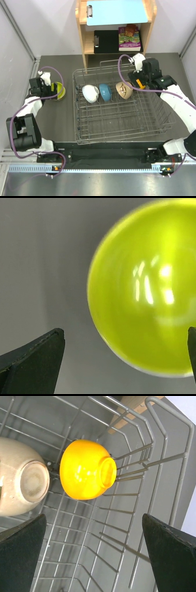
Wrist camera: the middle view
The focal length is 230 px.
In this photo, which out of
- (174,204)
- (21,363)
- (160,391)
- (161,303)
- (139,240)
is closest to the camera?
(21,363)

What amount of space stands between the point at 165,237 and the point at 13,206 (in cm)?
16.3

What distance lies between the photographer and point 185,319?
0.17 m

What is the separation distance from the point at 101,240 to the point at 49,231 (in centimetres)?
5.3

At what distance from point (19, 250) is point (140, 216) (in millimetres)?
147

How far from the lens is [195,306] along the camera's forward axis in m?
0.17

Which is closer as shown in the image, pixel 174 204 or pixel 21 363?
pixel 21 363

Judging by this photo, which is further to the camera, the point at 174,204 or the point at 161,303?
the point at 161,303

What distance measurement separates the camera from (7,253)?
24.0 cm

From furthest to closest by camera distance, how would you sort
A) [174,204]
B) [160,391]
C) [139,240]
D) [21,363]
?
1. [160,391]
2. [139,240]
3. [174,204]
4. [21,363]

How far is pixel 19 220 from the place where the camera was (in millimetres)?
237

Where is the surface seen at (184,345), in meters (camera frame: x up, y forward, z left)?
(-0.037, 0.159, -0.064)

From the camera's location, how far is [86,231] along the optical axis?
0.735ft

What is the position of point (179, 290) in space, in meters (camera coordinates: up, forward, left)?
(0.004, 0.171, -0.065)

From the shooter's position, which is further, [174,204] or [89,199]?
[89,199]

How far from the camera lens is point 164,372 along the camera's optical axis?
147 mm

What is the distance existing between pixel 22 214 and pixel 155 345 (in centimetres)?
18.2

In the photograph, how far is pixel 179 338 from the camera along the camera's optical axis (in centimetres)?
16.4

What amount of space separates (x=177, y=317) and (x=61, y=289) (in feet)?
0.38

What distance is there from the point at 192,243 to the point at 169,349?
7.8 cm

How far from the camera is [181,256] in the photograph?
16.5 centimetres

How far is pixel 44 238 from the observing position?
23.2 centimetres

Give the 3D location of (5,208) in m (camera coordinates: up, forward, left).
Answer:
(0.088, 0.240, 0.092)
